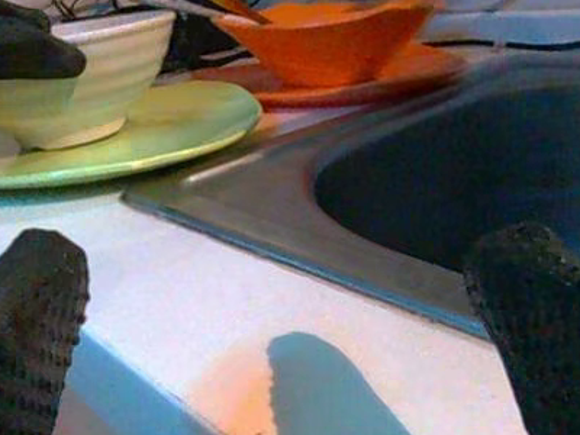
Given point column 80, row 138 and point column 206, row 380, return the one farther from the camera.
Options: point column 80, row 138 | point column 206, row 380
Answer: point column 80, row 138
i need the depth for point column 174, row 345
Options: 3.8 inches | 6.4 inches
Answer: 6.4 inches
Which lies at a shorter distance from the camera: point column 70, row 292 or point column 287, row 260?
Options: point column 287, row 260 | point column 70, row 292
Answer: point column 70, row 292
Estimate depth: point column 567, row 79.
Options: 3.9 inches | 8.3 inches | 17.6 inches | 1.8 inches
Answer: 17.6 inches
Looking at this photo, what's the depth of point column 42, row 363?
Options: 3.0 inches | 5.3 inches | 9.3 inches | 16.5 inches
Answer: 3.0 inches
